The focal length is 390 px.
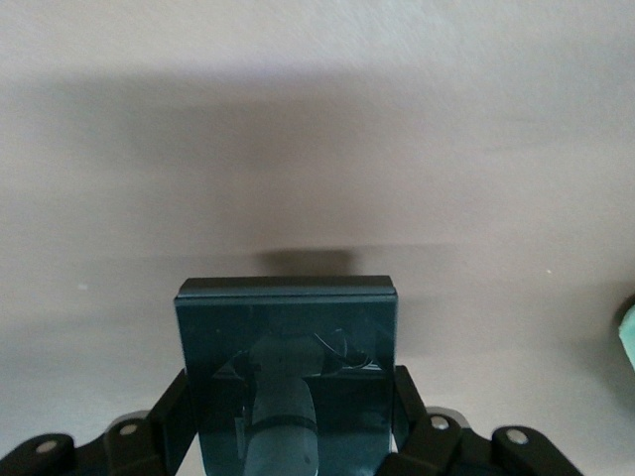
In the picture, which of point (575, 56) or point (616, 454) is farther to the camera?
point (616, 454)

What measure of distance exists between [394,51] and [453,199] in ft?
0.192

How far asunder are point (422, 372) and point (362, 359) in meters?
0.070

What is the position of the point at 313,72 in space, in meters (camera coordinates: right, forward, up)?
(-0.002, 0.129, 0.056)

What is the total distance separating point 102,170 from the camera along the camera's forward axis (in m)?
0.141

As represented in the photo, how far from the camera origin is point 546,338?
175 mm

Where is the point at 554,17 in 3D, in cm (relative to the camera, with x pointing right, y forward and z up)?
(7.6, 12.3, 7.2)

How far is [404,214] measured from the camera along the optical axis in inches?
5.91

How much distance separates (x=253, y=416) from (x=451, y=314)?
94mm

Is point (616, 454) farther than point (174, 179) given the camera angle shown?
Yes

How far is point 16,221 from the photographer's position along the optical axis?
0.149 metres

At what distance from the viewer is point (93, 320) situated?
6.63 inches

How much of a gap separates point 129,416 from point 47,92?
112mm

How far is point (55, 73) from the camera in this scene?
0.419 ft

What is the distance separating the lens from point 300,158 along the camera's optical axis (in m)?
0.141

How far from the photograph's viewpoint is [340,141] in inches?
5.44

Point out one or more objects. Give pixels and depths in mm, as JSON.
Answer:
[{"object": "phone", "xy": [289, 368], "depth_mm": 127}]

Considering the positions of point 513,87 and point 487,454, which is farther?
point 513,87
